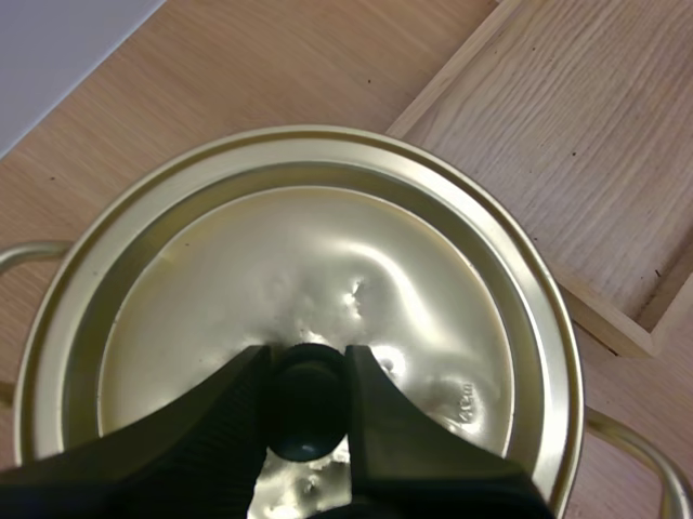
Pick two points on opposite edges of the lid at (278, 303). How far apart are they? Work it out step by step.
True span ≈ 16.3 cm
Edge pixels: (54, 281), (571, 332)
Apparent span = sqrt((571 - 54)^2 + (332 - 281)^2) = 520 px
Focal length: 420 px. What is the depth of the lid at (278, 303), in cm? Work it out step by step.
Distance from the camera = focal length * true span / apparent span = 420 * 16.3 / 520 = 13.2 cm
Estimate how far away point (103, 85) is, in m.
0.221
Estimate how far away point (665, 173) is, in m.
0.219
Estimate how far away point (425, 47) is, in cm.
23.4
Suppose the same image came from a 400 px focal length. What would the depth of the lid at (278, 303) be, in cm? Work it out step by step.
Distance from the camera = focal length * true span / apparent span = 400 * 16.3 / 520 = 12.5 cm
